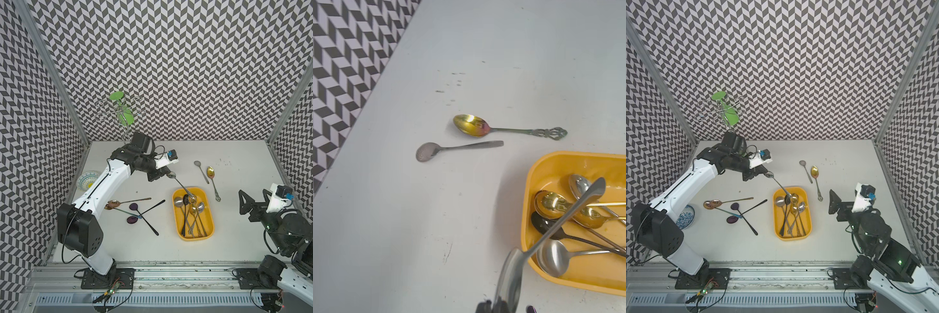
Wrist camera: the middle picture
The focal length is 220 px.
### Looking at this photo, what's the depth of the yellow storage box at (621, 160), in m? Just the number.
0.282

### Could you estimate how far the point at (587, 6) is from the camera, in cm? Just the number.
52.6

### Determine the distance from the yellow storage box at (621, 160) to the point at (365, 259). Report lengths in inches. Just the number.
16.4

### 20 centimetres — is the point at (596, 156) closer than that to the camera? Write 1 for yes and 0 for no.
0

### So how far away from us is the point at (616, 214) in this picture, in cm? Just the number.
29.7

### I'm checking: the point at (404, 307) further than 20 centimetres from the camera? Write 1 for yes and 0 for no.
1

